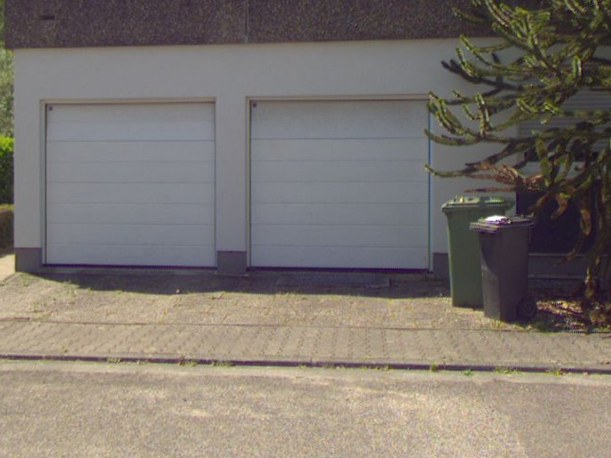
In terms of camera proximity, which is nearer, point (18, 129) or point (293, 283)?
point (293, 283)

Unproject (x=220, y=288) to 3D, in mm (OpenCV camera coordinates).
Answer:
(-978, 649, 10602)

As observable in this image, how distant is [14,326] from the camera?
28.2ft

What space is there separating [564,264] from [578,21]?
316cm

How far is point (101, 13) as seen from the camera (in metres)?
11.7

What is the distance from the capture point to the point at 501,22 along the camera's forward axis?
30.8 feet

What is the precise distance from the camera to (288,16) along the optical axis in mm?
11574

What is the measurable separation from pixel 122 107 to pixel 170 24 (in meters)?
1.26

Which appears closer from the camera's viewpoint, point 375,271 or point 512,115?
point 512,115

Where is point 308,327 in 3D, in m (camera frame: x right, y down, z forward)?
(0.01, 0.85, 8.60)

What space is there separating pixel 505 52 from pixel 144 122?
4.54 meters

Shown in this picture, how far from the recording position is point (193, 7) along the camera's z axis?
1163 centimetres

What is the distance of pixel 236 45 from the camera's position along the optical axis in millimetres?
11752

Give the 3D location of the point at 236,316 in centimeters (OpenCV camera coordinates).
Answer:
(-69, 81, 917)

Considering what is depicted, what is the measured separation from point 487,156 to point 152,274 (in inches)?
175

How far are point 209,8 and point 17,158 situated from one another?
3155mm

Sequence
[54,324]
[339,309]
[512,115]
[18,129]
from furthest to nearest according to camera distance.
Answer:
1. [18,129]
2. [512,115]
3. [339,309]
4. [54,324]

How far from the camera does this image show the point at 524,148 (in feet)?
37.1

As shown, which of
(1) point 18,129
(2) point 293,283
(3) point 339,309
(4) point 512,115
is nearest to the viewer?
(3) point 339,309

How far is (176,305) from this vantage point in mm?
9605

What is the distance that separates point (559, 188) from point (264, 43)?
163 inches

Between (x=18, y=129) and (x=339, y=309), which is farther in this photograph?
(x=18, y=129)

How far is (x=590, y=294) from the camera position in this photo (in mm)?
10329
